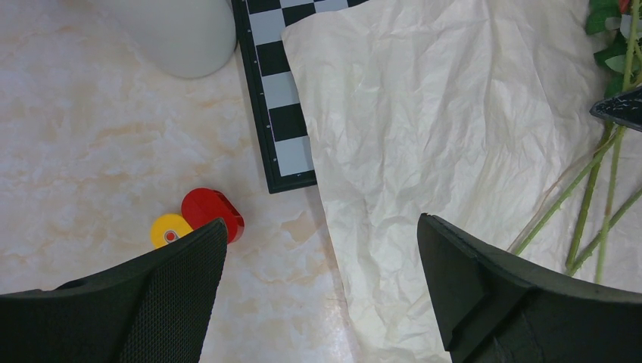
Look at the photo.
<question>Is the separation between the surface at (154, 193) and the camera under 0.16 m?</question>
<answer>Nope</answer>
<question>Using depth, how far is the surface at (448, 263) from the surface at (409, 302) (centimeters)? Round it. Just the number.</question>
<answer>25</answer>
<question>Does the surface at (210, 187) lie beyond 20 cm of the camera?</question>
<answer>Yep</answer>
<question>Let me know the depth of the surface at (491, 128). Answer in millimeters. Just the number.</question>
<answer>322</answer>
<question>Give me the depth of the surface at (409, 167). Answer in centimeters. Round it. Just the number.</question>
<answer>33</answer>
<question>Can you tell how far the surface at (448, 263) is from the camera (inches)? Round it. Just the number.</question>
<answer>4</answer>
